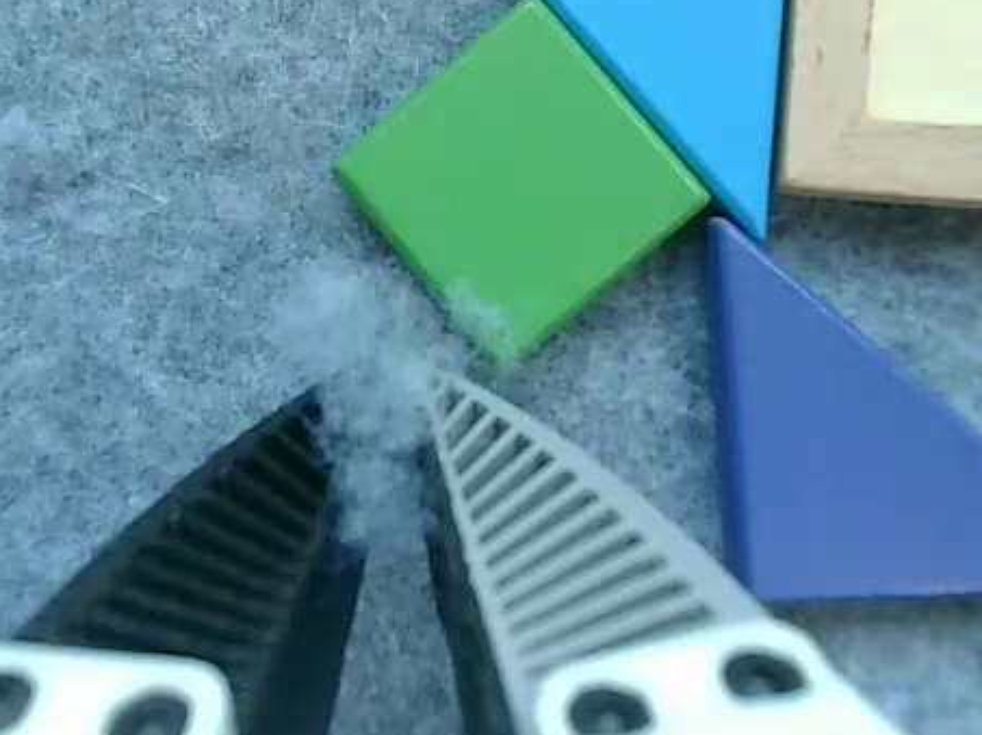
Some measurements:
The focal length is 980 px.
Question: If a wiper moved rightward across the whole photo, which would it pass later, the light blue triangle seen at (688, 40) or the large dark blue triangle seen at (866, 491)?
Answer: the large dark blue triangle

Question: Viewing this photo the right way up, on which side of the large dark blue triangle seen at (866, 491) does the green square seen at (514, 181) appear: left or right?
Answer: left

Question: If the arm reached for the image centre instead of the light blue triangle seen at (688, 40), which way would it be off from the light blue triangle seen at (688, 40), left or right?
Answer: left

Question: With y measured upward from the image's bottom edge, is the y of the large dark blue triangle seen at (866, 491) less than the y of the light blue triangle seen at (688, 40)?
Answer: yes

